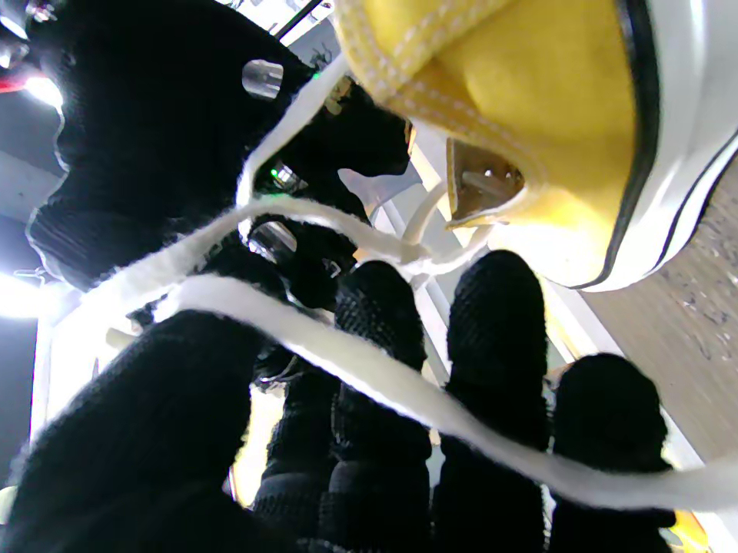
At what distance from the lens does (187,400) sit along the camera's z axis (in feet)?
0.203

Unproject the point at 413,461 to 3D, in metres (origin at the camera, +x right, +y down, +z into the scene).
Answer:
(0.009, 0.036, 0.078)

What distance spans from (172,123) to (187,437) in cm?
10.6

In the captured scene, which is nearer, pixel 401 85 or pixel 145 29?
pixel 401 85

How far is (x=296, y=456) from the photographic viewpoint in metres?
0.111

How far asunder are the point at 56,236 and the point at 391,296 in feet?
0.366

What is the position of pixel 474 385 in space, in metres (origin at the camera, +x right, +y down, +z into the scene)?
(0.019, 0.020, 0.074)

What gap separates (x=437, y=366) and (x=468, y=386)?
47.9 cm

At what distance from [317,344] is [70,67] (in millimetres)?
120

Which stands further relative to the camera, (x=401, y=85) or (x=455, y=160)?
(x=455, y=160)

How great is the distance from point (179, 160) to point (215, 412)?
99 millimetres

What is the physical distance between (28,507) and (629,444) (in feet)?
0.284

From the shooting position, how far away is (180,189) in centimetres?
14.0

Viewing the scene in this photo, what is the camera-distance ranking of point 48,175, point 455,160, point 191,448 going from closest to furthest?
point 191,448 < point 455,160 < point 48,175

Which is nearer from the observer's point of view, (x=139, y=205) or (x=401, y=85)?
(x=401, y=85)

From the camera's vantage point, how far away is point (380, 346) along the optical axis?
0.081 meters

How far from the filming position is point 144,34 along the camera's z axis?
13.0 cm

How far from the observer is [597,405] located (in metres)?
0.071

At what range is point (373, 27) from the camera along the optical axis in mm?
60

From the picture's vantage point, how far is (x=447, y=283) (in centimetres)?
57.7

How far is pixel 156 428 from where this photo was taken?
0.059 m

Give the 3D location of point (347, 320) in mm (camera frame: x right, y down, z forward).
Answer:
(-4, 9, 85)

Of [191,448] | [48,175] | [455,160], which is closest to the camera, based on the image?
[191,448]
